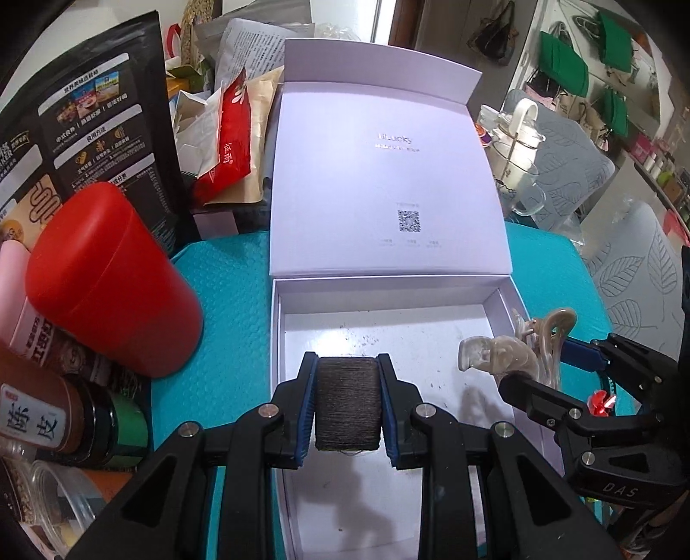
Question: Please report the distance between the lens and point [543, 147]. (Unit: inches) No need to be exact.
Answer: 20 in

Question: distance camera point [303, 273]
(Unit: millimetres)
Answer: 194 mm

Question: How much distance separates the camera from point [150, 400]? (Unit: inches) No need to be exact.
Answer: 7 in

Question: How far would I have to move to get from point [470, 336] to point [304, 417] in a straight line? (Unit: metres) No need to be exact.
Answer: 0.22 m

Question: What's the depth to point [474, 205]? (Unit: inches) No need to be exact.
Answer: 9 in

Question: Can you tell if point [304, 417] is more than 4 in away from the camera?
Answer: no

